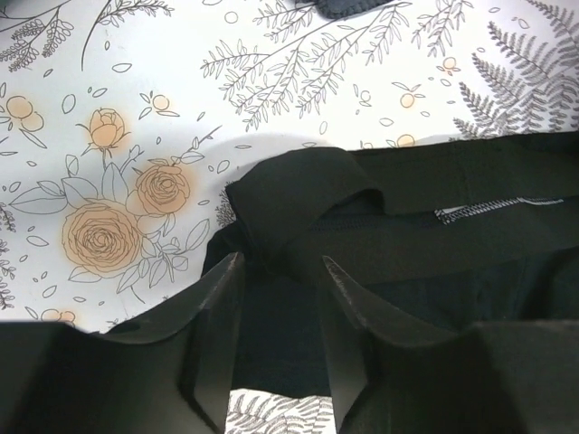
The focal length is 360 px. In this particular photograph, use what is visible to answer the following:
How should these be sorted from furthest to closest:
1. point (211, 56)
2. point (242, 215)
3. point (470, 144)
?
point (470, 144) → point (211, 56) → point (242, 215)

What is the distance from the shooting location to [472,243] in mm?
196

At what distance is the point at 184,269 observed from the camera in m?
0.198

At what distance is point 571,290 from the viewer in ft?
0.799

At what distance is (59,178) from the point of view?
6.87 inches

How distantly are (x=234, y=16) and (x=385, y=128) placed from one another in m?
0.102

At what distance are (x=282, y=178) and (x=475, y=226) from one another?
12.0 cm

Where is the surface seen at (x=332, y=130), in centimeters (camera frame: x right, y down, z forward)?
(2.8, -5.0, 20.0)

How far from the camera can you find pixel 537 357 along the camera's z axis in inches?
1.24

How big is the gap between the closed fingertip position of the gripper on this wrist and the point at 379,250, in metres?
0.065

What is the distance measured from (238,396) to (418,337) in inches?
7.42

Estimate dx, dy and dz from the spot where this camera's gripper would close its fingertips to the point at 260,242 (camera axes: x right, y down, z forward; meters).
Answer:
(-0.008, -0.009, 0.001)

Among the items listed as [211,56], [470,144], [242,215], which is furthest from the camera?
[470,144]

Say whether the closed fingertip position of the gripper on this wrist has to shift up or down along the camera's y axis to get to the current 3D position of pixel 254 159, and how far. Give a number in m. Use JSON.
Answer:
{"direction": "up", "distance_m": 0.051}

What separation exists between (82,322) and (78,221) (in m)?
0.057

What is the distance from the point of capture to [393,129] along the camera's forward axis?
0.207m

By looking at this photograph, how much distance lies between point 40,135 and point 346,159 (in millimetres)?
148

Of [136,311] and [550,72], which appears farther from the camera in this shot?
[550,72]

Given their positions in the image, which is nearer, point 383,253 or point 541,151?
point 383,253

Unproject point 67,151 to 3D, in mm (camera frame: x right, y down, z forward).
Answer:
(-106, -34, 173)

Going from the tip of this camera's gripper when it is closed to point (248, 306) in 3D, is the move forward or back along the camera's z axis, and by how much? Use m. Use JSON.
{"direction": "forward", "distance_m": 0.054}

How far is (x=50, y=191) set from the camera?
17.5 cm

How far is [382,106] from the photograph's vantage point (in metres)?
0.203

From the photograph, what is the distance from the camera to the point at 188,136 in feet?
0.602

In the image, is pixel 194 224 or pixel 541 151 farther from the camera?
pixel 541 151

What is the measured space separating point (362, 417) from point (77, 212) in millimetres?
168

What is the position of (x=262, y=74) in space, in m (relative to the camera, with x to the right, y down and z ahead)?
(-0.010, -0.076, 0.185)
